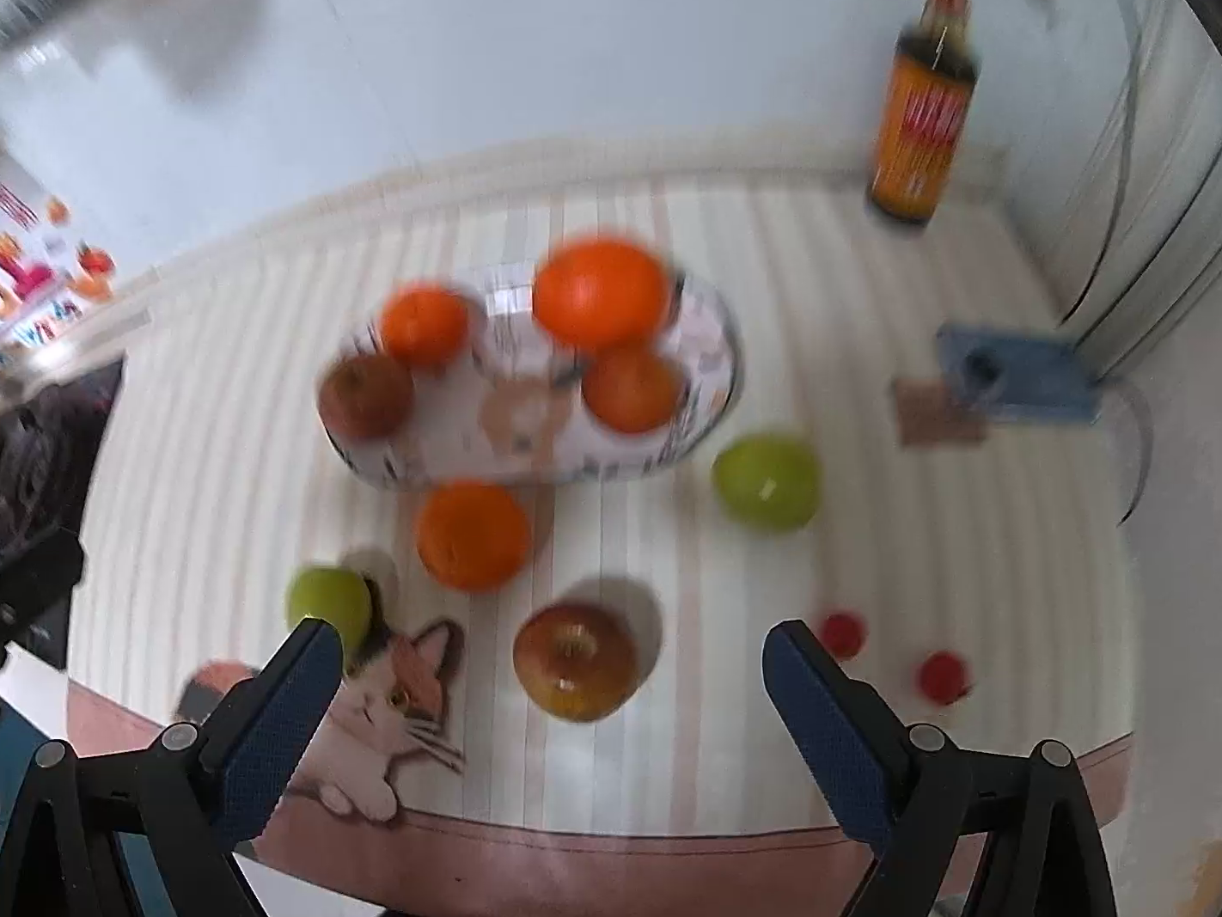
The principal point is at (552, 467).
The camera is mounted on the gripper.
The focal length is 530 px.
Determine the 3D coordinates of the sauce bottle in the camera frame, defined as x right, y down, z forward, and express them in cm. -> 26.2, -24.7, 24.2
